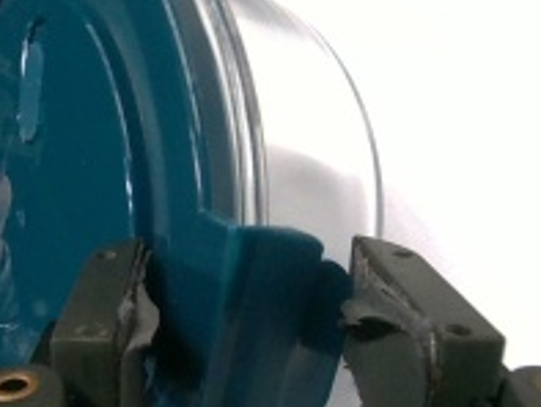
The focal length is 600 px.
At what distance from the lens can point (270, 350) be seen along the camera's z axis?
0.09 m

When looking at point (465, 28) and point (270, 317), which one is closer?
point (270, 317)

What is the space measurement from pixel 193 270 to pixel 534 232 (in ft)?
0.35

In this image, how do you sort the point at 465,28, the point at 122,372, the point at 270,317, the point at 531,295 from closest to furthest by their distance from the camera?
the point at 122,372, the point at 270,317, the point at 531,295, the point at 465,28

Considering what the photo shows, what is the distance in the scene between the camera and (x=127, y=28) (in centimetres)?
10.2

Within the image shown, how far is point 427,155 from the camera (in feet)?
0.62

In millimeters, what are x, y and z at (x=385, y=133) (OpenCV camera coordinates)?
(37, -22, 203)

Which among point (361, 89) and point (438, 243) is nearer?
point (438, 243)

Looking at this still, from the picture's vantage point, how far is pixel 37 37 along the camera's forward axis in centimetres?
14.5

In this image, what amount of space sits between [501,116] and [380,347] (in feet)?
0.39

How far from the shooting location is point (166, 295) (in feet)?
0.30

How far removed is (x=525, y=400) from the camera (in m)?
0.07

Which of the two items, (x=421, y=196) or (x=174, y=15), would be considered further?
(x=421, y=196)

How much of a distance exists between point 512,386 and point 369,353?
0.02 metres

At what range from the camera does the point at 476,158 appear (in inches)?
7.08

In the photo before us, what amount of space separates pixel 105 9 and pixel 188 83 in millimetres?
33

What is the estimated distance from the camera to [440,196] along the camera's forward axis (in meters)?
0.18

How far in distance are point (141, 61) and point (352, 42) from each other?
148mm

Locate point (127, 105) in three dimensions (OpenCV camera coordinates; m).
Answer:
(-0.024, -0.016, 0.099)

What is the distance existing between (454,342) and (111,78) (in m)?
0.07

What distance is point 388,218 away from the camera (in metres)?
0.19

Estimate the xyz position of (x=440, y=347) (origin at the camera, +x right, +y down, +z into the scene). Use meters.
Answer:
(0.019, 0.017, 0.070)

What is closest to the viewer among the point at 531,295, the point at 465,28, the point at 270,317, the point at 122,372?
the point at 122,372
